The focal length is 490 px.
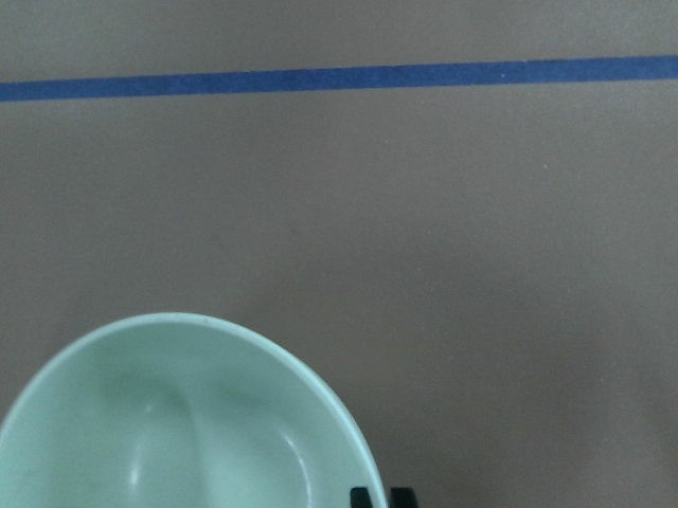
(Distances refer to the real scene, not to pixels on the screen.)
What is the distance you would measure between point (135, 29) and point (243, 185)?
9.7cm

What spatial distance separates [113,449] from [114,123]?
14.2 centimetres

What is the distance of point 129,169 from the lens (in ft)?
0.726

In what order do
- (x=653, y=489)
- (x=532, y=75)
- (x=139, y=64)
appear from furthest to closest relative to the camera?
(x=139, y=64), (x=532, y=75), (x=653, y=489)

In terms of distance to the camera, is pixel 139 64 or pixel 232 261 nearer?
pixel 232 261

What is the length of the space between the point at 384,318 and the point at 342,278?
2.3cm

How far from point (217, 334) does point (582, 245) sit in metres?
0.138

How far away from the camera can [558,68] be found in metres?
0.195

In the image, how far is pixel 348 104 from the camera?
208mm

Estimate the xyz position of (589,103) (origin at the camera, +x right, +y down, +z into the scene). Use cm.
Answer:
(9.7, -5.8, 19.1)

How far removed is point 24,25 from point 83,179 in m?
0.090

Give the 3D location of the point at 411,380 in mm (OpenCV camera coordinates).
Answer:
(27, 49, 188)

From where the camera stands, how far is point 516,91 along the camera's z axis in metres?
0.197

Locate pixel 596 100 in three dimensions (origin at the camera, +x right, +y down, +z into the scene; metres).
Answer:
(0.100, -0.059, 0.191)

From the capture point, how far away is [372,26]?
0.211m

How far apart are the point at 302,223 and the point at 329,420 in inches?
3.10

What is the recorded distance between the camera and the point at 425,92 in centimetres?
20.3

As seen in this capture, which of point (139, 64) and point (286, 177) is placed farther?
point (139, 64)

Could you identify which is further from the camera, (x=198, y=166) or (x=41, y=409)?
(x=198, y=166)

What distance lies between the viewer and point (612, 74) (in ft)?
0.627

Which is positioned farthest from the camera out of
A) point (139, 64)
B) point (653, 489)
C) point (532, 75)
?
point (139, 64)

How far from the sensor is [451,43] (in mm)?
204

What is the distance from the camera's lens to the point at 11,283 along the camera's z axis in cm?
22.4
